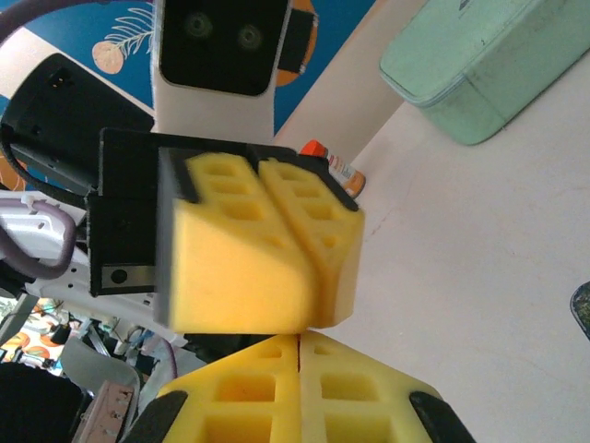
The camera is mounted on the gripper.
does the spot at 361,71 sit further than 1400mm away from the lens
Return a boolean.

false

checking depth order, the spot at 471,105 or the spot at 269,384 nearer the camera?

the spot at 269,384

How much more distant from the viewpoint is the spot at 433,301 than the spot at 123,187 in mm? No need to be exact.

243mm

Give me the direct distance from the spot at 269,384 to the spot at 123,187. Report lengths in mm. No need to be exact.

91mm

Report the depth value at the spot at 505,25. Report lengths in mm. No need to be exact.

352mm

